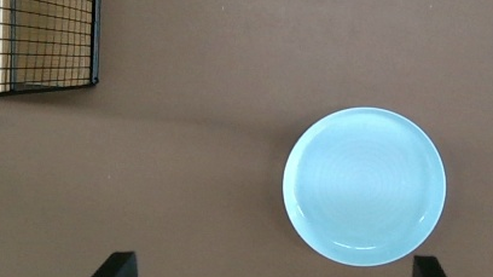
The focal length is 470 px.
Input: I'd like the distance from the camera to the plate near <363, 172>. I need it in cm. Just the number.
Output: 54.6
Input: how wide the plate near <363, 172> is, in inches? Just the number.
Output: 7.2
